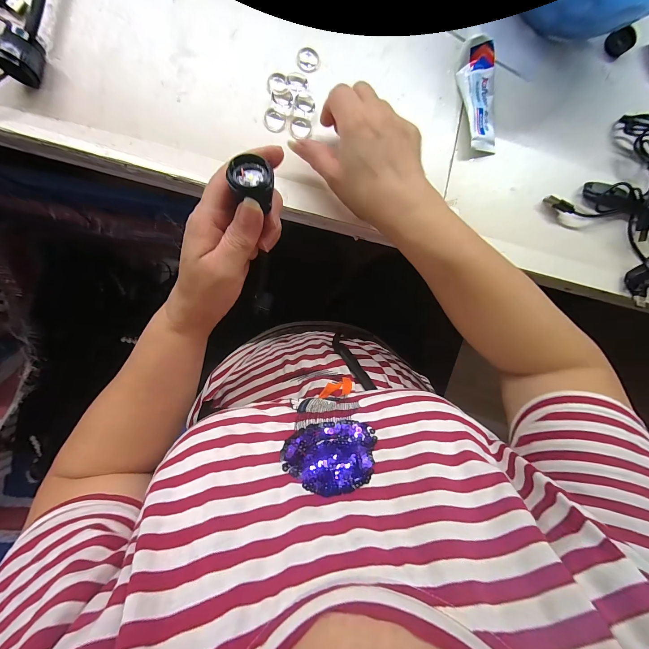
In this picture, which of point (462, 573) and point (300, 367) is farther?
point (300, 367)

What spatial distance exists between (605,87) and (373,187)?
0.350 metres

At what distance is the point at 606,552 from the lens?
0.139 metres

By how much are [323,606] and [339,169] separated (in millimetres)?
281

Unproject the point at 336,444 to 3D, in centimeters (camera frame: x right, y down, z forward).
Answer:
(1.0, 9.3, 21.3)

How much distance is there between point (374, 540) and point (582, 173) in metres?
0.428

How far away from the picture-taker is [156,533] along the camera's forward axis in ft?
0.509

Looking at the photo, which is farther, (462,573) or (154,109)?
(154,109)

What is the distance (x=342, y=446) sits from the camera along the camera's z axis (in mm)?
213

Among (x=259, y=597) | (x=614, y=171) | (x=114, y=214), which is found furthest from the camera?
(x=114, y=214)

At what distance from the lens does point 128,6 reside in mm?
256

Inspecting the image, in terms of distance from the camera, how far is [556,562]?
14.2 centimetres

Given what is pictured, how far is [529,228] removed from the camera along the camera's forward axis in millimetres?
310

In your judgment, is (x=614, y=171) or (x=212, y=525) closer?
(x=212, y=525)

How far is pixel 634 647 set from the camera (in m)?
0.116

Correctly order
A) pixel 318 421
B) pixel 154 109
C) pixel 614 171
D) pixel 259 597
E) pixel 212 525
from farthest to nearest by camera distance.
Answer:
pixel 614 171, pixel 154 109, pixel 318 421, pixel 212 525, pixel 259 597

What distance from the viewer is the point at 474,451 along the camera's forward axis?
205 millimetres

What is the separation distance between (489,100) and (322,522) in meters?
0.419

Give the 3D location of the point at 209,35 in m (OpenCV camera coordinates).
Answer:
(-0.110, -0.277, 0.264)

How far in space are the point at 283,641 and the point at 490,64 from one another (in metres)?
0.481

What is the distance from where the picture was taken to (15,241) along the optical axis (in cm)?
70.0

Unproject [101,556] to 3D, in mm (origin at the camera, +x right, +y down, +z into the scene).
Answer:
(-132, 137, 162)

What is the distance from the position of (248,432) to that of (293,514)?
6.7 cm
